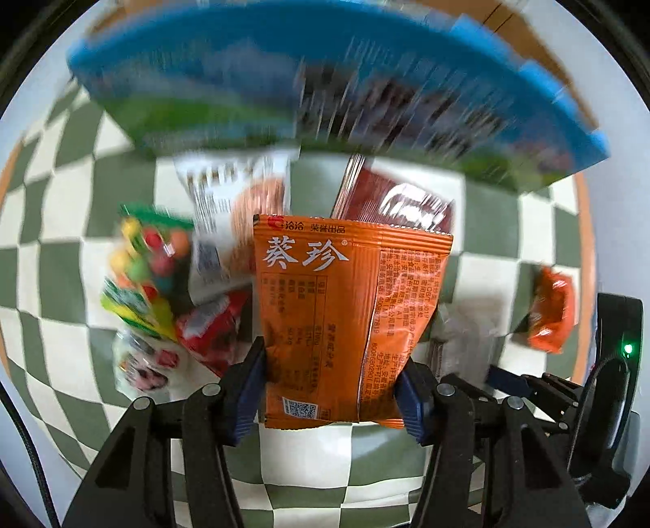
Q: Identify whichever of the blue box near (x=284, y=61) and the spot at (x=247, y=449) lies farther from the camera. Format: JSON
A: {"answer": "spot at (x=247, y=449)"}
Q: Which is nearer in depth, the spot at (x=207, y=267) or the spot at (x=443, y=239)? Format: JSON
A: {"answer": "spot at (x=443, y=239)"}
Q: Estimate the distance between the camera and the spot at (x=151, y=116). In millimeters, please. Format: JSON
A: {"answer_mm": 102}
